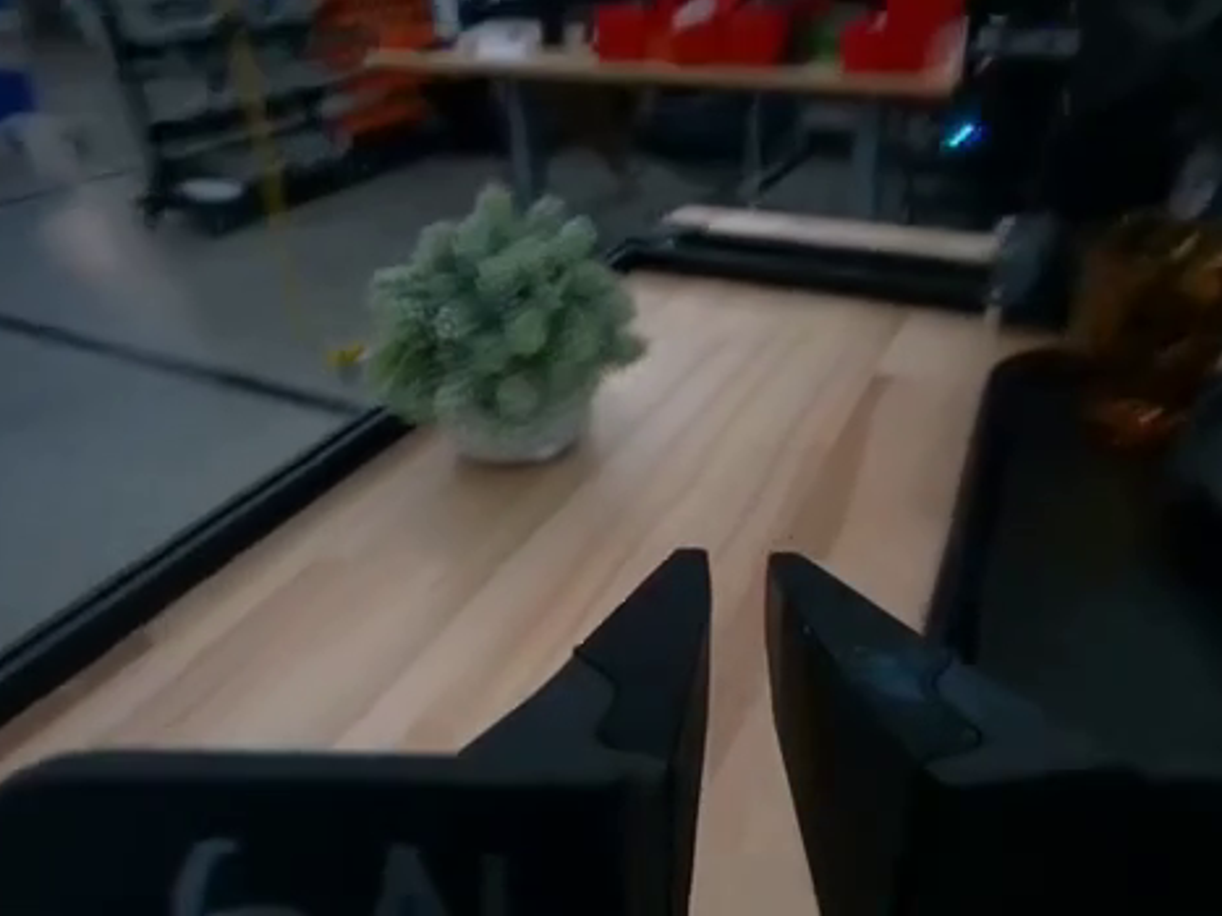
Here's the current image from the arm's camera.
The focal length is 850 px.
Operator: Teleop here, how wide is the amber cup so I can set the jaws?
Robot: about 3.3 in
